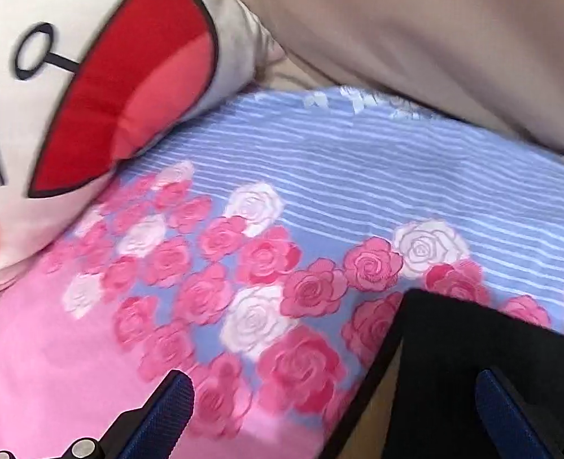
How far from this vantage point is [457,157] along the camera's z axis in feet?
0.618

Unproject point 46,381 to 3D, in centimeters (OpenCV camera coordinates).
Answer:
(-14.2, 8.0, 15.6)

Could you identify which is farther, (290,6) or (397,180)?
(290,6)

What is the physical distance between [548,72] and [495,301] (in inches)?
4.83

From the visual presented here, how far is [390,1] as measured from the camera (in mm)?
161

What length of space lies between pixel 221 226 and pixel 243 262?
3.3 centimetres

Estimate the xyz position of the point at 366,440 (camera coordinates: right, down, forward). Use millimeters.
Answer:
(27, 72, 102)

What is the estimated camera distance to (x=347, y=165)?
0.207 meters

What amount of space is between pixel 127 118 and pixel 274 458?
23.8 centimetres

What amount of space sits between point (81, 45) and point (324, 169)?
18.9 cm

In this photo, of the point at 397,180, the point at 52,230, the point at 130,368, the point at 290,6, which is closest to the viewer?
the point at 130,368

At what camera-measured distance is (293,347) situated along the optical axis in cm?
13.6

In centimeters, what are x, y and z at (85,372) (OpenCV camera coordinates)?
(-10.7, 7.0, 15.3)

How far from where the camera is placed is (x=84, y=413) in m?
0.136

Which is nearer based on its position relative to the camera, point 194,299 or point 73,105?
point 194,299

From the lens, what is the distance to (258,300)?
0.515 ft

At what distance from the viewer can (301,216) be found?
188 millimetres

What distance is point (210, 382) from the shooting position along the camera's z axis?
0.134 metres

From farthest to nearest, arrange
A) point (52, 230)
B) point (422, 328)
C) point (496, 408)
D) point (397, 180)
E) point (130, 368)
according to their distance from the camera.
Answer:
point (52, 230) → point (397, 180) → point (130, 368) → point (422, 328) → point (496, 408)

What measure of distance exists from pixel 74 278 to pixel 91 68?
142 millimetres

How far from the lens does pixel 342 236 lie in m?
0.170

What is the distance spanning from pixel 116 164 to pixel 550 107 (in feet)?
1.024

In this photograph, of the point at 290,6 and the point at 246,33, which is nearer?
the point at 290,6
